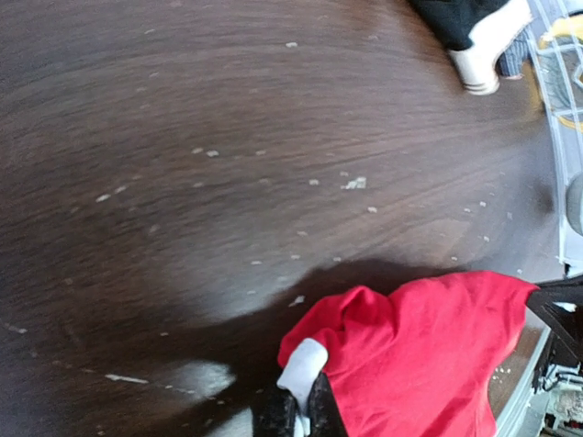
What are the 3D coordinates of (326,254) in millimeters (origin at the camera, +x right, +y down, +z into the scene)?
(13, 13, 111)

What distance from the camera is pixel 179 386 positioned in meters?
0.080

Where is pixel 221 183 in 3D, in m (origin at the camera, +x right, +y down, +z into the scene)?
(-0.021, -0.011, 0.090)

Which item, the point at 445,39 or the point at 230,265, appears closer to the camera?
the point at 230,265

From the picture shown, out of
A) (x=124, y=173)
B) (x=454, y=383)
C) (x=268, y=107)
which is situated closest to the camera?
(x=124, y=173)

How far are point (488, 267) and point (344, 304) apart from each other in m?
0.156

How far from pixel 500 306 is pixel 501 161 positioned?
122mm

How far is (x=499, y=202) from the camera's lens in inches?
8.23

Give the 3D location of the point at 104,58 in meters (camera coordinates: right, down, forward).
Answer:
(-0.054, -0.046, 0.069)

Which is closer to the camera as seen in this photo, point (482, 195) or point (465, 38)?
point (465, 38)

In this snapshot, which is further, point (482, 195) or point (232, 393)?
point (482, 195)

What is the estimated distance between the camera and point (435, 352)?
0.443 feet

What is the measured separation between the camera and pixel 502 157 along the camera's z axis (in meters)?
0.216

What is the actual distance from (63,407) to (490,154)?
0.279 metres

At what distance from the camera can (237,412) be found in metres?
0.090

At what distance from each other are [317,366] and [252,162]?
66mm

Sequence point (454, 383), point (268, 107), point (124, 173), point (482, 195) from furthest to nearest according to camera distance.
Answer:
point (482, 195), point (454, 383), point (268, 107), point (124, 173)

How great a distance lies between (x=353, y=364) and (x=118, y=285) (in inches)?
3.29

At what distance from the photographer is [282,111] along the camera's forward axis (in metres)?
0.101

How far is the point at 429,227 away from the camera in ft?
0.484

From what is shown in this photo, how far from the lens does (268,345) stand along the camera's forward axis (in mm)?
97

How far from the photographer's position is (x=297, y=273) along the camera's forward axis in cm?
10.4

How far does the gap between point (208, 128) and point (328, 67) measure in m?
0.057
